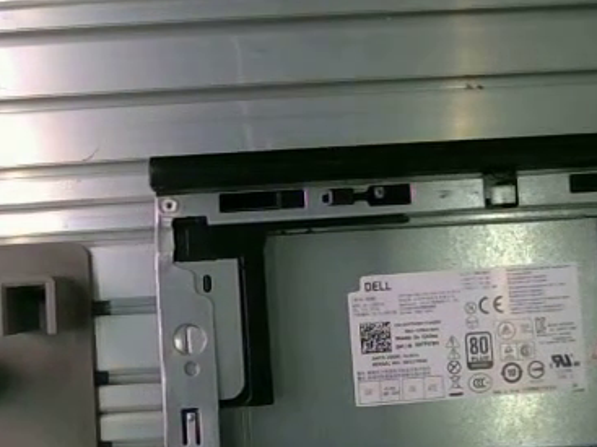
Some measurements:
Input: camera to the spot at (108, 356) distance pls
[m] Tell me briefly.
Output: Roughly 0.353 metres from the viewpoint.
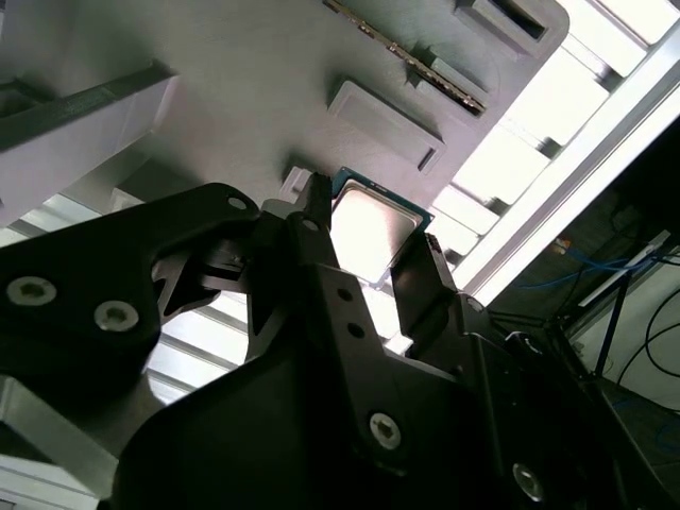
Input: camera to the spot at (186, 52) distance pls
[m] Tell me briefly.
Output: Roughly 0.192 metres from the viewpoint.
